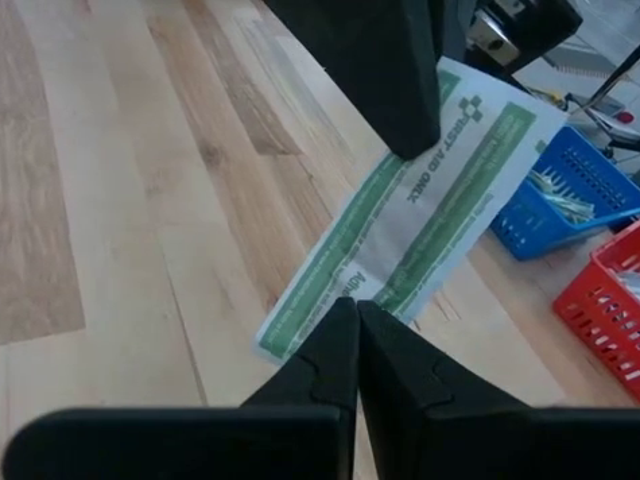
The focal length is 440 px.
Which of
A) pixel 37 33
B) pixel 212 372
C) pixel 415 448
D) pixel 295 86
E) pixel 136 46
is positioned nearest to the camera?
pixel 415 448

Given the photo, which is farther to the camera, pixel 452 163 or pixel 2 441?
pixel 2 441

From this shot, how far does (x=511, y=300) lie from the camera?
32.6cm

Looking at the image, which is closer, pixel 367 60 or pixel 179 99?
pixel 367 60

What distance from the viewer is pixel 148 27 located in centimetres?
38.7

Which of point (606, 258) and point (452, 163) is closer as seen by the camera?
point (452, 163)

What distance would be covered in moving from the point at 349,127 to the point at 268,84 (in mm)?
83

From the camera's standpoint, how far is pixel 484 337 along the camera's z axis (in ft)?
0.954

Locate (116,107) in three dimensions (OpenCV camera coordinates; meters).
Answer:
(-0.144, -0.094, 0.306)

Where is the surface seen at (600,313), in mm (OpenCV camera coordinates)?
(195, 51, 303)

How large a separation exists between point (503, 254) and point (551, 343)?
0.260 feet

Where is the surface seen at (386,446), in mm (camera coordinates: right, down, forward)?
(12, 37, 78)

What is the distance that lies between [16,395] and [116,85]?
0.759 feet

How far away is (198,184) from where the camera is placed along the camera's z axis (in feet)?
0.940

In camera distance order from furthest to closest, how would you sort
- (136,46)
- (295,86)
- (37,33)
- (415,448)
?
(295,86) → (136,46) → (37,33) → (415,448)

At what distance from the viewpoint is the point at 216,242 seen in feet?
0.860

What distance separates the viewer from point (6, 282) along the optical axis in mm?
203

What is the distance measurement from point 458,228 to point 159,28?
38.5cm

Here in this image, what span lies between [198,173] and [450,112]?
0.219m

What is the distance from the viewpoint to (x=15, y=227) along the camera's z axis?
0.222m

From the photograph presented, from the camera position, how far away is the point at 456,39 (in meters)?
0.122

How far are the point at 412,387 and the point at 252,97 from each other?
0.348m

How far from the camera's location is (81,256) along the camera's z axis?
0.738 feet
